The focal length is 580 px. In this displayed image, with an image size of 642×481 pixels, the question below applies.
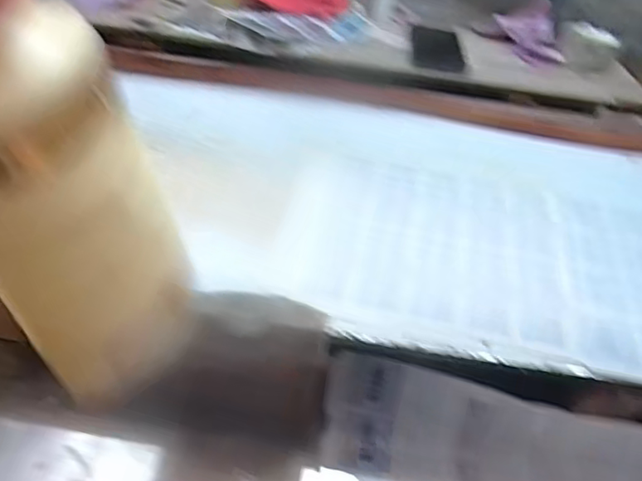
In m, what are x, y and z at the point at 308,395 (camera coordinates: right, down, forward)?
(-0.010, 0.134, 0.507)

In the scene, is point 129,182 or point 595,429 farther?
point 595,429

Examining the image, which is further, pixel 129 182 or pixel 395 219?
pixel 395 219

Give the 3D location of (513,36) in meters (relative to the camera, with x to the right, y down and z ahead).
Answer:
(0.278, -0.295, 0.842)

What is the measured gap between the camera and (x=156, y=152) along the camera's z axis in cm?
54.3

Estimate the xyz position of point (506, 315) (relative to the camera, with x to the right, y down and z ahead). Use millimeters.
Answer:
(144, 58, 453)

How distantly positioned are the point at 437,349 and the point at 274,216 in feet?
0.59

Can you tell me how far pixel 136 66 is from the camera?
641mm

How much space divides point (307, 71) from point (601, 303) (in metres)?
0.42

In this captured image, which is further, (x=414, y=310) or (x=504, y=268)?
(x=504, y=268)

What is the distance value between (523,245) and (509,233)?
18 millimetres

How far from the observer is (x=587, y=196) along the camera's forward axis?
1.916 feet

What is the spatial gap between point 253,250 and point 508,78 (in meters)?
0.49

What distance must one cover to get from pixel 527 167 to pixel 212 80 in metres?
0.36

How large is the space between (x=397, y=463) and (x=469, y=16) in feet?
2.20

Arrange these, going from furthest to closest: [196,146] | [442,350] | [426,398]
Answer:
[196,146] > [426,398] > [442,350]

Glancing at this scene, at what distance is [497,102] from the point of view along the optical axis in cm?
72.5

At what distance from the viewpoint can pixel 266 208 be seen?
51.6 centimetres

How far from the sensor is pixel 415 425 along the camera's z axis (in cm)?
48.7

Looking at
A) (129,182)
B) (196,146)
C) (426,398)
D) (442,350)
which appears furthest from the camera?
(196,146)

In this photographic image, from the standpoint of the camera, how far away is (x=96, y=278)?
0.27 metres

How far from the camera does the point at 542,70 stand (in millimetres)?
821

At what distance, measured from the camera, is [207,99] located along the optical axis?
629mm
